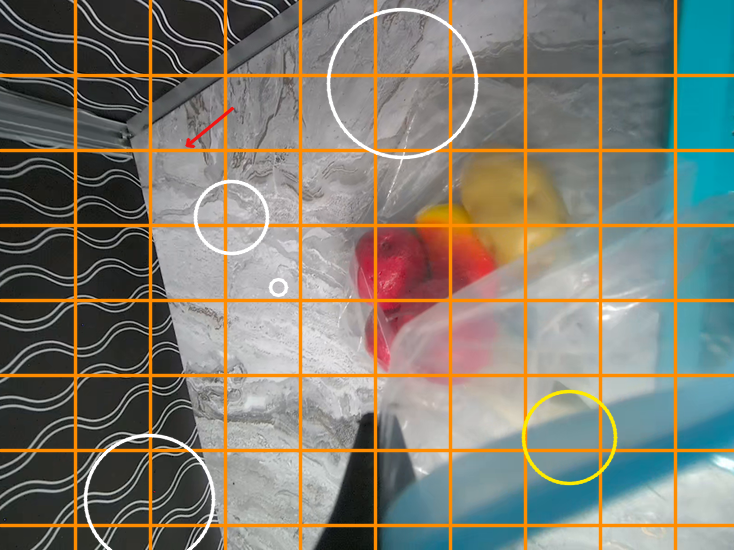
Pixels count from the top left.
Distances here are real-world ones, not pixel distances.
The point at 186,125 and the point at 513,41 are 14 in apart.
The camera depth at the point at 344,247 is 12 in.
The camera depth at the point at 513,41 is 9 in.
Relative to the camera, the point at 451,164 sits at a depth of 10 in.
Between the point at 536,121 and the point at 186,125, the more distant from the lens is the point at 186,125.
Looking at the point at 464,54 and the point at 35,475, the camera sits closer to the point at 464,54.
